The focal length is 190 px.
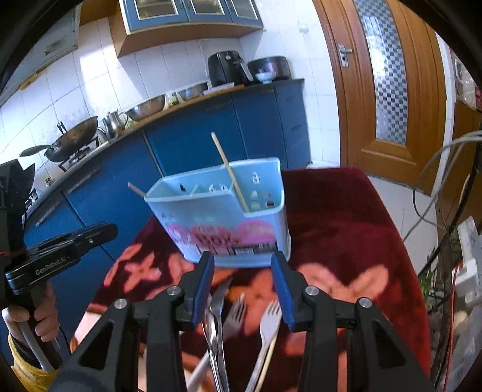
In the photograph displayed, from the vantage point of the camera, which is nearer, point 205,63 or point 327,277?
point 327,277

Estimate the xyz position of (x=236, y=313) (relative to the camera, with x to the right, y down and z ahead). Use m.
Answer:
(-0.006, 0.133, 0.210)

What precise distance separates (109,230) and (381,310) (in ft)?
1.11

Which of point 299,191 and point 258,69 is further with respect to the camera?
point 258,69

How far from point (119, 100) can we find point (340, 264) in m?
1.30

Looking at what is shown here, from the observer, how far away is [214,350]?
0.17m

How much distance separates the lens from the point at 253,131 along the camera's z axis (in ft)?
3.27

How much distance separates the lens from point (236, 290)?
24.4cm

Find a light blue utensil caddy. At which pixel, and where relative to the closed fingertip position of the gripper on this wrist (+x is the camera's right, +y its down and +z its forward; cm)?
[223, 223], offset (-2.4, -1.9, 9.9)

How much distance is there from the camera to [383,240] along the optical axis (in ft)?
0.78

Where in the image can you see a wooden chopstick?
[230, 173]

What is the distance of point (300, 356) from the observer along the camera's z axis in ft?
0.49

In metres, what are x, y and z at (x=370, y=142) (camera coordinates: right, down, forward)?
(0.993, -0.510, 1.106)

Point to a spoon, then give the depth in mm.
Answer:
[212, 326], 195 mm

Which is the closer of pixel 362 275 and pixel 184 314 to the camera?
pixel 184 314

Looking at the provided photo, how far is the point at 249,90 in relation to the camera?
0.87 meters

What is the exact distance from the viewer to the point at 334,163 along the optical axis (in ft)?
4.87

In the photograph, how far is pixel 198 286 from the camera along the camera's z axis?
0.271 ft

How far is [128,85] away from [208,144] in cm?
73.1

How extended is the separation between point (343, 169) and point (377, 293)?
0.34m
